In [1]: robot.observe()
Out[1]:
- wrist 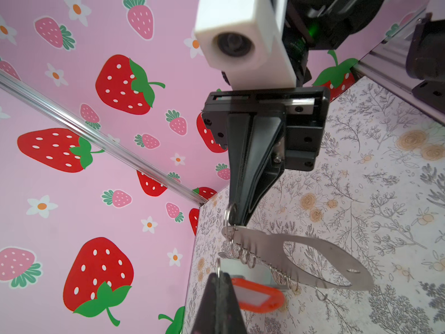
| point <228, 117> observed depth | 15.5 centimeters |
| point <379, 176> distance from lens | 34.2 centimeters |
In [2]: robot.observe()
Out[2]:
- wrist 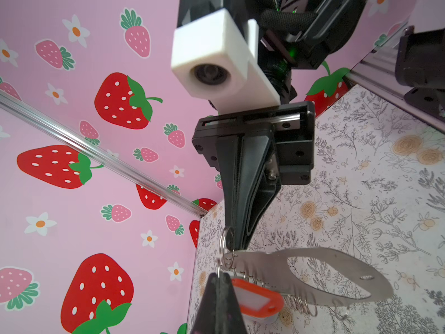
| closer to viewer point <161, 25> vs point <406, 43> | point <406, 43> |
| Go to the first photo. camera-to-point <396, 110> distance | 38.3 centimeters |
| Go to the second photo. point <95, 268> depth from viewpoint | 51.6 centimeters |
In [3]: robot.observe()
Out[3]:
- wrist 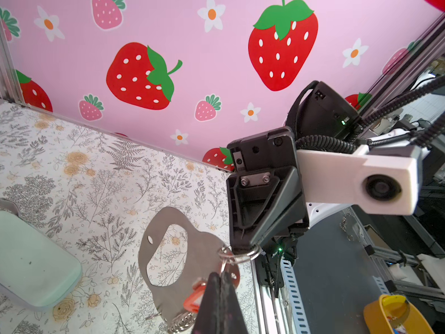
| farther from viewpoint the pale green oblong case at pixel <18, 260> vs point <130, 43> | point <130, 43> |
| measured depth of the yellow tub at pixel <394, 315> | 51.9 centimeters |
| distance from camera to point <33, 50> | 48.7 centimeters |
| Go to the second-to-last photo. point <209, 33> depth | 8.6 centimeters |
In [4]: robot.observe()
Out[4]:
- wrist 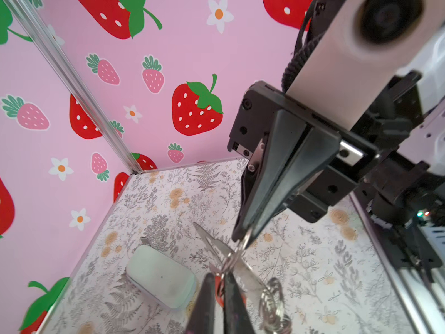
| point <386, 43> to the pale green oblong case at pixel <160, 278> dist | 43.4 centimeters |
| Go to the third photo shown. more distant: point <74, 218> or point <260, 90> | point <260, 90> |
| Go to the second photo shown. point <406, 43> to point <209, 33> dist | 32.0 centimeters |
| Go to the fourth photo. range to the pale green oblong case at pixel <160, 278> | 37.0 centimeters |
